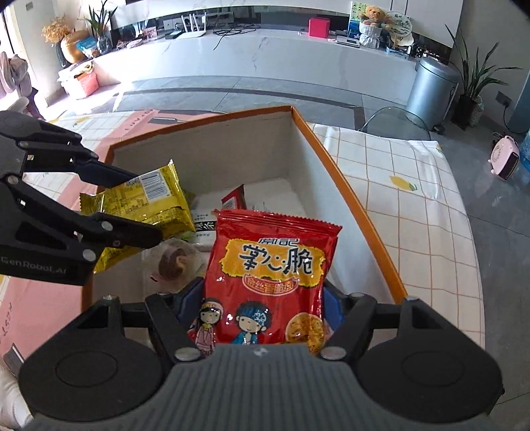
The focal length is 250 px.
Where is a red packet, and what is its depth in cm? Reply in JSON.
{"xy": [235, 198], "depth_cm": 30.5}
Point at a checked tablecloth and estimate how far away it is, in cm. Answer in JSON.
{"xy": [413, 198], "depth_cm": 32.5}
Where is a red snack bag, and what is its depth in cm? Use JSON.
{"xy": [272, 271], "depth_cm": 12.8}
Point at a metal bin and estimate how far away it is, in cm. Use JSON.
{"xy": [430, 89], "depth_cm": 96.5}
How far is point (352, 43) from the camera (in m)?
1.140
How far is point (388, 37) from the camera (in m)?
1.085
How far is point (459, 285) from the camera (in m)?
0.244
